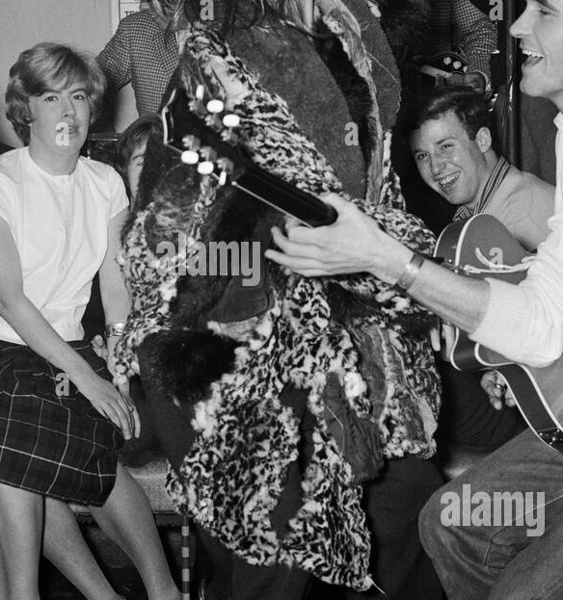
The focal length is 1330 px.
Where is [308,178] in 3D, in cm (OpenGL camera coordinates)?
(4, 19, -214)

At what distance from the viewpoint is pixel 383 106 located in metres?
2.42

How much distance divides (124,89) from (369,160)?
329 centimetres

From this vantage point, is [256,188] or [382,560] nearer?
[256,188]

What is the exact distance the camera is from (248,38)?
2244 mm

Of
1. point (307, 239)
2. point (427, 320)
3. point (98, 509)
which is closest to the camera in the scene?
point (307, 239)

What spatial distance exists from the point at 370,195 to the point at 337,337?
275 mm

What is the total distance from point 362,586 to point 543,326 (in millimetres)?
652

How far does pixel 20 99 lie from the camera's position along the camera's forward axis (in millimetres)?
3264

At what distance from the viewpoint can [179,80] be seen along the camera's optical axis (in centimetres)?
221

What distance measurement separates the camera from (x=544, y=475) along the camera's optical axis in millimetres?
2285

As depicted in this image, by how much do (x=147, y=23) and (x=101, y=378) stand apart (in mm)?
1253

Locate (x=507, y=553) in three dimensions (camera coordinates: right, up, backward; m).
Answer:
(0.38, -0.43, -2.28)

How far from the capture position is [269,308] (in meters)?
2.23

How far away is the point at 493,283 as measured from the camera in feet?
6.44

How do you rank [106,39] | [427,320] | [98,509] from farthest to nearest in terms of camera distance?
1. [106,39]
2. [98,509]
3. [427,320]

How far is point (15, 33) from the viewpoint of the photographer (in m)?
5.68

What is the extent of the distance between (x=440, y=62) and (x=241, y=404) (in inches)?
83.5

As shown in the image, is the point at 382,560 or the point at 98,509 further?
the point at 98,509

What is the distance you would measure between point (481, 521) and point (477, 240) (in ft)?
1.94

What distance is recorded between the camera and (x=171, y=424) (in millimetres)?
2273

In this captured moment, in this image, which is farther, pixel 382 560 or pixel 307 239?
pixel 382 560

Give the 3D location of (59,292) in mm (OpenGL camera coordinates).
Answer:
(-537, 19, -3194)
